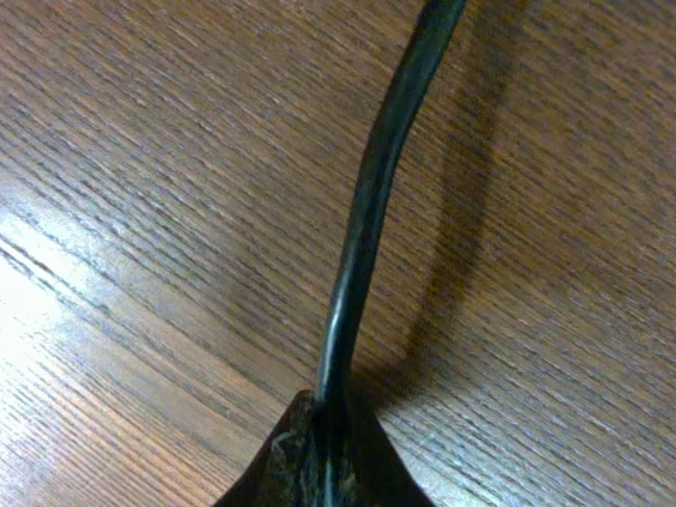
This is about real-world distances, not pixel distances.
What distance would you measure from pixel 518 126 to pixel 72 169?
0.292 feet

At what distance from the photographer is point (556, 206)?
7.9 centimetres

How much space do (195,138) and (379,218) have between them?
0.040 metres

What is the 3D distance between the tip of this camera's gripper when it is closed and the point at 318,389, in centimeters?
1.2

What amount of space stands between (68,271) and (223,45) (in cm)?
5.9

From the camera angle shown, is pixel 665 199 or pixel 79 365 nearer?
pixel 665 199

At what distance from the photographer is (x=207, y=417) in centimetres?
10.0

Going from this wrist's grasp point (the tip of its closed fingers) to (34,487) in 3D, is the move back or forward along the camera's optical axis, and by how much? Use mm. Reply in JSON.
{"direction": "forward", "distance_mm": 19}

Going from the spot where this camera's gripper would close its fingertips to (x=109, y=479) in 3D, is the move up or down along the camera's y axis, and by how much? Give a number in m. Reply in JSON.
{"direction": "down", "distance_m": 0.020}

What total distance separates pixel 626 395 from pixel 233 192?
0.083 metres

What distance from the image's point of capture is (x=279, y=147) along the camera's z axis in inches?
3.42

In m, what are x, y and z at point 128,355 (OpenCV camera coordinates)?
(-0.047, 0.023, 0.101)

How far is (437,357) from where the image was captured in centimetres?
8.8

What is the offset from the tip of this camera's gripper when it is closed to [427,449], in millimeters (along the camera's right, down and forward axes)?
(18, 6, -3)

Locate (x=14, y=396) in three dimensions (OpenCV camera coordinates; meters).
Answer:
(-0.078, 0.034, 0.110)

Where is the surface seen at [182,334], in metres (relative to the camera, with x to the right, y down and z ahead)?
(-0.033, 0.017, 0.098)

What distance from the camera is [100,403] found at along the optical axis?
105 millimetres

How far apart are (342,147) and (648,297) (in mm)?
60

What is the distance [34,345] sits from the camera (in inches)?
4.16

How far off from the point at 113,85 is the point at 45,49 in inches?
0.65

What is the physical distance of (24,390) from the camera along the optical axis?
109mm

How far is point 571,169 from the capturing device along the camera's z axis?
0.256ft

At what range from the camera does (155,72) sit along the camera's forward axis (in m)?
0.089

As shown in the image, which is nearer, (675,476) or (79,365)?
(675,476)
